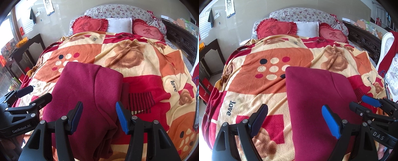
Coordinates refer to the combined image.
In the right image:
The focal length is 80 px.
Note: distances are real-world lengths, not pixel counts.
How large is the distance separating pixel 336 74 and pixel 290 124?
199 mm

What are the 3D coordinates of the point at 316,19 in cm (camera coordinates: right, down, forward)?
(23.1, -76.8, 74.5)

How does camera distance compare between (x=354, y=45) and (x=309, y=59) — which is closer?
(x=309, y=59)

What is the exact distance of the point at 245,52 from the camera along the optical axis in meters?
0.365

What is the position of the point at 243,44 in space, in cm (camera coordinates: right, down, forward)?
(-96.3, -66.1, 102.2)

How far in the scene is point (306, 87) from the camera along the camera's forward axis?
189 mm

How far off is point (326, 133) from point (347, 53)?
44.9cm

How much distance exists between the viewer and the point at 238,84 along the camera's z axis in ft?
0.760

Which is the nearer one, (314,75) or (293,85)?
(293,85)

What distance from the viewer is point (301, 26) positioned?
27.15 inches

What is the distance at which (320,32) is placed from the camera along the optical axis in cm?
79.4

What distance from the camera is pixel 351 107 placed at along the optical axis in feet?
0.394

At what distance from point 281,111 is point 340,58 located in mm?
337

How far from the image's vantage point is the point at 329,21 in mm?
767

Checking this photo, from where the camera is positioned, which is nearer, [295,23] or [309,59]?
[309,59]

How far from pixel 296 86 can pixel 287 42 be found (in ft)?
1.055

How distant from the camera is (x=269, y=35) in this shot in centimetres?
63.7
